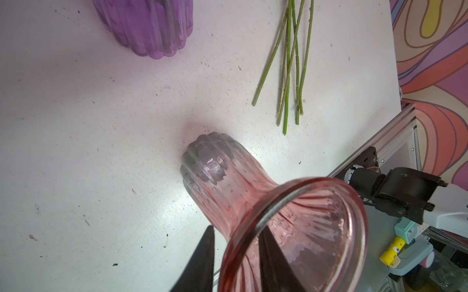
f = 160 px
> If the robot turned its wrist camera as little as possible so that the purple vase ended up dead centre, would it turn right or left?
left
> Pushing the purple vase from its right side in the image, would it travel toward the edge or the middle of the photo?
the edge
